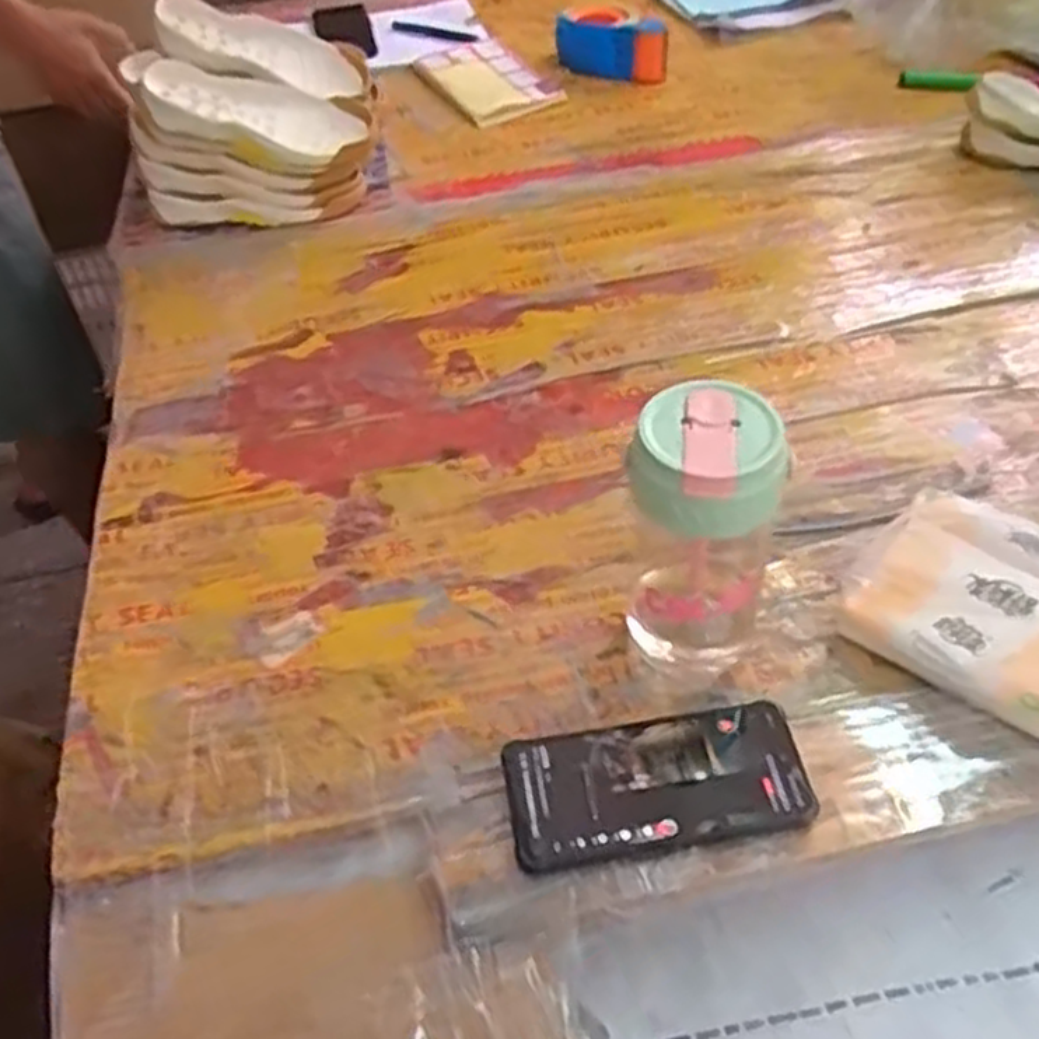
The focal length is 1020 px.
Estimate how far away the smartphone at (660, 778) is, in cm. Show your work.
Edges: (510, 813), (803, 764)
True span across the view ≈ 16.9 cm
Apparent span = √((803 - 510)² + (813 - 764)²) = 297 px
Distance = focal length · true span / apparent span = 1020 · 16.9 / 297 = 58.0 cm
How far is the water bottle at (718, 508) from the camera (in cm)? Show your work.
Edges: (729, 381), (662, 664)
True span across the view ≈ 17.3 cm
Apparent span = √((729 - 662)² + (664 - 381)²) = 291 px
Distance = focal length · true span / apparent span = 1020 · 17.3 / 291 = 60.6 cm
